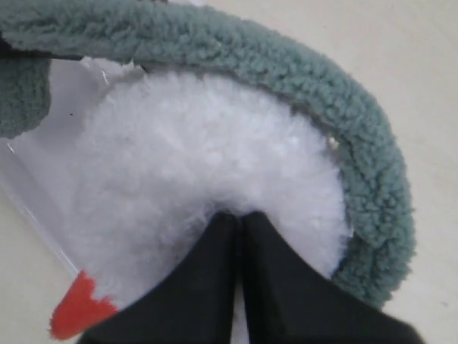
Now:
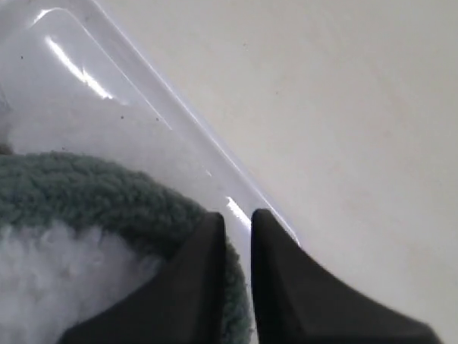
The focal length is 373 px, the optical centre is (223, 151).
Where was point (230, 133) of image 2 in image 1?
hidden
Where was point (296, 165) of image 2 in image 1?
hidden
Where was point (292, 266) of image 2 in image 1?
on the gripper
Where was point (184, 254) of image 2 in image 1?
on the gripper
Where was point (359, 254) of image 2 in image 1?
out of view
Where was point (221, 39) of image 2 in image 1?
[307, 21]
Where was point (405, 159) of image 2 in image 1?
out of view
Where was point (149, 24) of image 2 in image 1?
[240, 10]
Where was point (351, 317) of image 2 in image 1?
on the gripper
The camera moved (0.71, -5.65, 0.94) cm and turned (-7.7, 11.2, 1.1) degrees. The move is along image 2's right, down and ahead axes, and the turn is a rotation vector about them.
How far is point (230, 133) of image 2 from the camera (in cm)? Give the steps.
Same point in image 1: hidden, so can't triangulate
Depth ≈ 26.4 cm
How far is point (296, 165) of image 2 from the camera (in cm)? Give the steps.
Same point in image 1: hidden, so can't triangulate
Depth ≈ 27.3 cm
